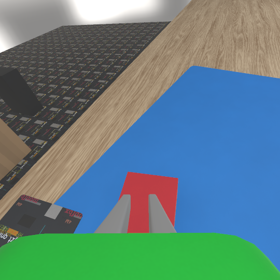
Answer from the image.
Prompt: How far away does the card at <31, 222> sit from the point where this was shot (mm)?
Response: 175 mm

Prompt: At what distance from the camera does the point at <12, 112> appear (mm)?
Response: 1944 mm

Prompt: How far from the camera would you say the point at <70, 213> is (mm)?
Response: 175 mm

Prompt: what is distance between the point at <204, 197> and the card at <31, 222>
In mm, please.
Response: 180 mm

Prompt: Say how much deeper the point at <7, 128> sits than the point at <204, 197>. In mm, please.
Response: 1086 mm

Prompt: Can you see whether the point at <121, 171> or the point at <82, 107> is farther from the camera?
Response: the point at <82, 107>

